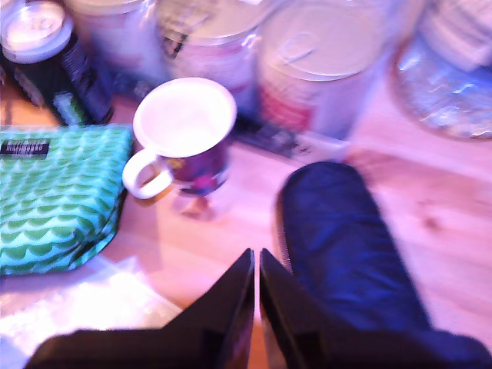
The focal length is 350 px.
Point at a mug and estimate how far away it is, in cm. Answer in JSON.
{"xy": [183, 121], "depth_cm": 29.3}
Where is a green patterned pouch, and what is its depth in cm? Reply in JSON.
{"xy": [62, 186], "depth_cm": 30.5}
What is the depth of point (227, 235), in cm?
32.4
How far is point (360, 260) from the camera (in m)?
0.261
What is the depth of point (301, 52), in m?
0.272
